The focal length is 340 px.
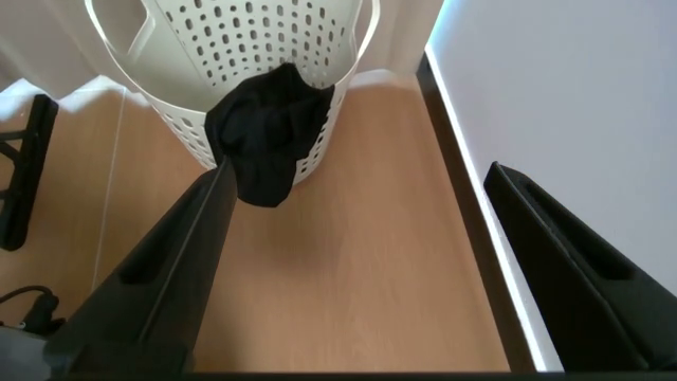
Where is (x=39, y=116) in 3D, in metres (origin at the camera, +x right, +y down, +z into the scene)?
(-0.750, -0.189, 0.840)

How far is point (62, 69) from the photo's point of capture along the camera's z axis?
0.825 metres

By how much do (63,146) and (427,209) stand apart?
909 mm

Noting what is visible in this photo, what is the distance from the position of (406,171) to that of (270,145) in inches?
17.09

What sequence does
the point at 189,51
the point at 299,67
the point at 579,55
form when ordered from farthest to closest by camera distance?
the point at 299,67, the point at 189,51, the point at 579,55

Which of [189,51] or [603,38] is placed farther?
[189,51]

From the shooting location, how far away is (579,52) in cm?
46.5

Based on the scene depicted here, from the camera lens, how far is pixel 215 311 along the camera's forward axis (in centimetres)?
68.6

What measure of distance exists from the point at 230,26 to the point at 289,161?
421mm

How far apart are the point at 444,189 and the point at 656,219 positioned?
47.2cm

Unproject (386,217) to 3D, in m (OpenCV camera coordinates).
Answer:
(0.111, 0.059, 0.806)

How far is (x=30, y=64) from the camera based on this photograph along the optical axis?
0.763 m

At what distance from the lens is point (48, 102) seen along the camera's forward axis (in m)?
0.862

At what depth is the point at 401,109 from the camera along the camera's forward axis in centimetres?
95.4

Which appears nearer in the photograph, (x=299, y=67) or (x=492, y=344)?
(x=492, y=344)

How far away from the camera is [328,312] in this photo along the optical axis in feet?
2.302

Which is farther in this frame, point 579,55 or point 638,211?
point 579,55

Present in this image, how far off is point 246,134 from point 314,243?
1.097 ft

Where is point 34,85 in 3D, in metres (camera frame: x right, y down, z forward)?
(-0.741, -0.260, 0.815)

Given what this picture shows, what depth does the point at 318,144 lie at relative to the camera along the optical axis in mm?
654

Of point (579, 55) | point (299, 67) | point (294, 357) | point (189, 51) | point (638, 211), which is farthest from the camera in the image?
point (299, 67)

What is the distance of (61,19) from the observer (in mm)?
755

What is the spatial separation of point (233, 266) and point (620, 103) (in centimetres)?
70.5
